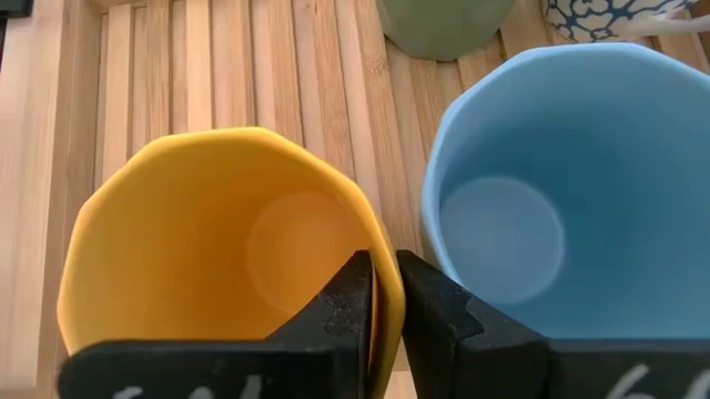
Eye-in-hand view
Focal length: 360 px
The blue mug at (549, 178) and the spot at pixel (688, 277): which one is nearer to the camera?
(A) the spot at pixel (688, 277) (B) the blue mug at (549, 178)
(A)
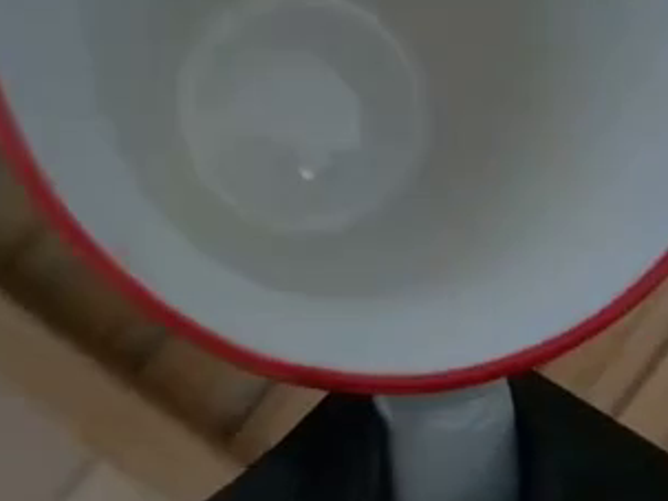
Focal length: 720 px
The spot at pixel (232, 382) and the spot at pixel (349, 409): which one is nearer to the camera?
(A) the spot at pixel (232, 382) (B) the spot at pixel (349, 409)
(B)
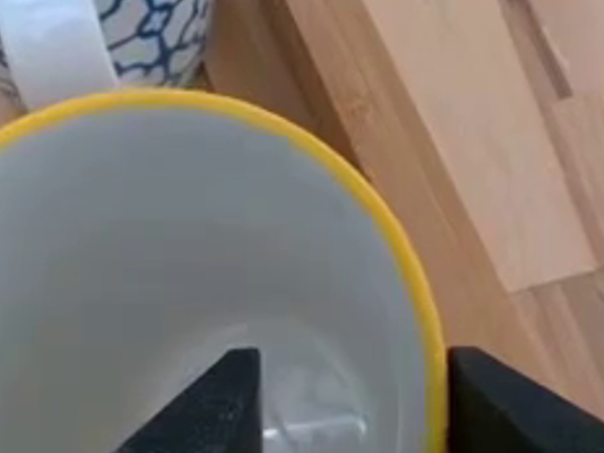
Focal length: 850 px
The spot at pixel (147, 126) and the yellow-rimmed mug at (108, 360): which one is nearer to the camera?
(A) the yellow-rimmed mug at (108, 360) (B) the spot at pixel (147, 126)
(B)
